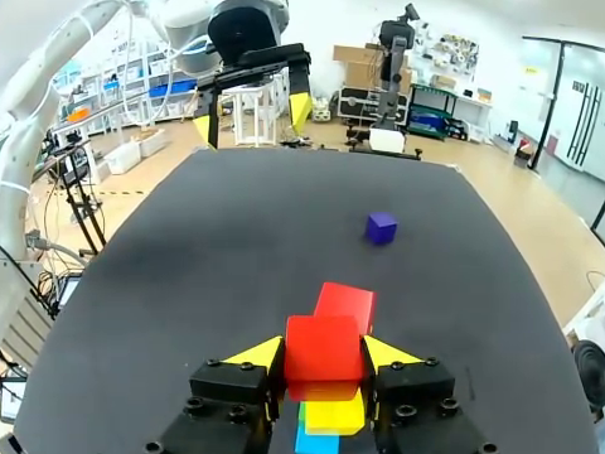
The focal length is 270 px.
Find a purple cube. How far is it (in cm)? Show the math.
Position in the image: (381, 227)
Edges: (381, 212), (381, 244)
Apparent span = 244 - 212 = 32 px
True span ≈ 4.4 cm
Depth = focal length * true span / apparent span = 270 * 4.4 / 32 = 37.1 cm
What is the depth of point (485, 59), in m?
3.11
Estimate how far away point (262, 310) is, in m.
0.27
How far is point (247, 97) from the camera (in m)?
3.07
